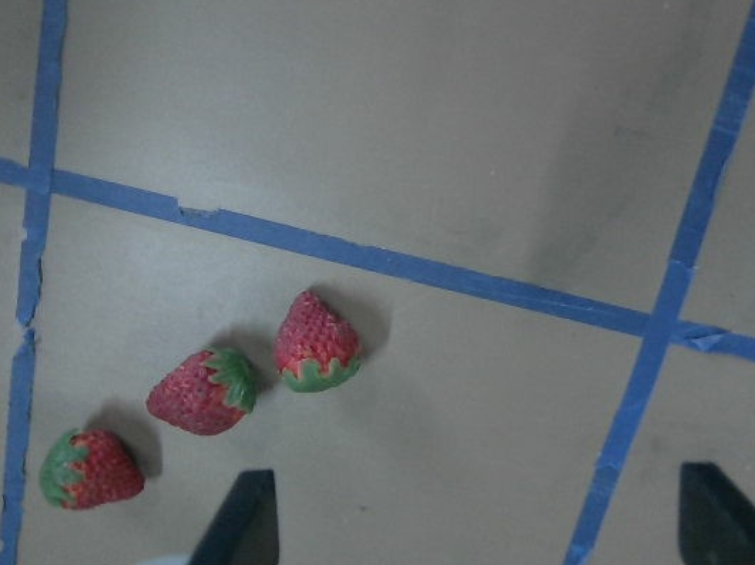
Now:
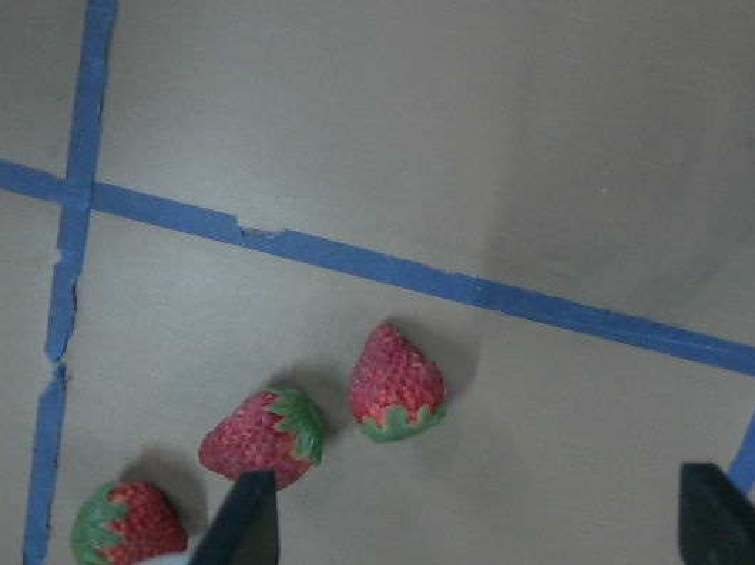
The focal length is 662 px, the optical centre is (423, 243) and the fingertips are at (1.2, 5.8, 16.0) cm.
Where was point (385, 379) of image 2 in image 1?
[301, 336]
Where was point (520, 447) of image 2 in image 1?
[430, 397]
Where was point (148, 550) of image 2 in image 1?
[107, 488]
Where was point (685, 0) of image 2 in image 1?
[557, 7]
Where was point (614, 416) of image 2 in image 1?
[511, 370]
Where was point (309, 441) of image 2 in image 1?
[240, 392]
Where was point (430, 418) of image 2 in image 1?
[341, 370]
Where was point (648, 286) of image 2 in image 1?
[536, 256]
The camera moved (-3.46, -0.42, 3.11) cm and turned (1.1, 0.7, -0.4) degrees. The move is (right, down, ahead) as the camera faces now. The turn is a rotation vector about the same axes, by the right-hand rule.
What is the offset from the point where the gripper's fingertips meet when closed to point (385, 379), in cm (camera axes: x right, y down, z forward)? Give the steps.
Same point in image 1: (301, 336)
Lens distortion: small
Without the rotation = (301, 336) rotated by (-1.1, -0.7, 0.4) degrees = (292, 348)
Shift in x = 292 − 385 = -93 px
Pixels from centre = 292 − 423 = -131 px
Depth = (focal length × move right − pixels from centre × move ahead) ÷ shift = (662 × (-3.46) − (-131) × 3.11) ÷ (-93) = (-2290.52 − (-407.41)) ÷ (-93) = -1883.11 ÷ (-93) = 20.2 cm
Right of the camera = (x − centre x) × depth ÷ focal length = (385 − 423) × 20.2 ÷ 662 = -1.2 cm
Down from the camera = (y − centre y) × depth ÷ focal length = (379 − 243) × 20.2 ÷ 662 = 4.1 cm
From the fingertips = (right, down, depth) − fingertips = (-1.2, 4.1, 20.2) − (1.2, 5.8, 16.0) = (-2.4, -1.7, 4.2) cm
Between the fingers? no
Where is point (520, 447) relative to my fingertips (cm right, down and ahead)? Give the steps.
Same point in image 1: (430, 397)
Lens distortion: small
Without the rotation = (430, 397) rotated by (-1.1, -0.7, 0.4) degrees = (421, 410)
Shift in x = 421 − 520 = -99 px
Pixels from centre = 421 − 423 = -2 px
Depth = (focal length × move right − pixels from centre × move ahead) ÷ shift = (662 × (-3.46) − (-2) × 3.11) ÷ (-99) = (-2290.52 − (-6.22)) ÷ (-99) = -2284.3 ÷ (-99) = 23.1 cm
Right of the camera = (x − centre x) × depth ÷ focal length = (520 − 423) × 23.1 ÷ 662 = 3.4 cm
Down from the camera = (y − centre y) × depth ÷ focal length = (447 − 243) × 23.1 ÷ 662 = 7.1 cm
From the fingertips = (right, down, depth) − fingertips = (3.4, 7.1, 23.1) − (1.2, 5.8, 16.0) = (2.2, 1.3, 7.1) cm
Between the fingers? no
